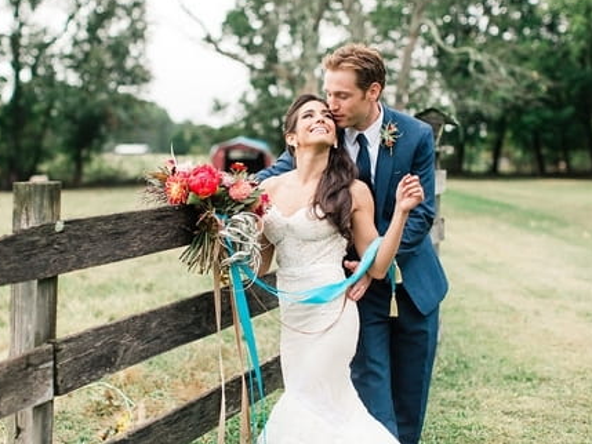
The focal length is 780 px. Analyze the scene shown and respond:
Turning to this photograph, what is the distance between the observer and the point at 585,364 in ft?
24.1

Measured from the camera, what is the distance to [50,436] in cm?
291

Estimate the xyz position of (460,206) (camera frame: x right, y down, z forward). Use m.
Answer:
(5.32, -0.52, 25.50)

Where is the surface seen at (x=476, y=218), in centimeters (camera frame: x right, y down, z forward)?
(492, -10, 2145)

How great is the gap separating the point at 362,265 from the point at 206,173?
0.85 metres

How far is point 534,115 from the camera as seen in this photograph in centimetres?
4853

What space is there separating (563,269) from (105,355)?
11.3 metres

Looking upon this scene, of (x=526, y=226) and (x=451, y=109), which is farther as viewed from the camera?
(x=451, y=109)

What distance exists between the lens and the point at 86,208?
2439 cm

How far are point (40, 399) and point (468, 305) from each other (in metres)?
7.77

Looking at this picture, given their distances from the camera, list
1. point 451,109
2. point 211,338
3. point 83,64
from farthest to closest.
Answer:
point 83,64 → point 451,109 → point 211,338

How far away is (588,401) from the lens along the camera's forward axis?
624cm

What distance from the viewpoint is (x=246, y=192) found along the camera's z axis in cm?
338

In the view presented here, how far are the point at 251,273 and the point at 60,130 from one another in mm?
38980

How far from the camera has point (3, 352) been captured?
6.92 m

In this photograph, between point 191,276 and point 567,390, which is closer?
point 567,390

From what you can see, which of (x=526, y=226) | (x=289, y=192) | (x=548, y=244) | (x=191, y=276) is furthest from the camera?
(x=526, y=226)

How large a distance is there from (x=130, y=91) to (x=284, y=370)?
39135 millimetres

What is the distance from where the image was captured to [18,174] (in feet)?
131

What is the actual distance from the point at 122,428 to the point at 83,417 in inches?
36.4

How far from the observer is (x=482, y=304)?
33.0 feet

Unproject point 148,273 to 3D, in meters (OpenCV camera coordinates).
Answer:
(-2.11, 0.74, 11.05)

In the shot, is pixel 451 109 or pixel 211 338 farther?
pixel 451 109
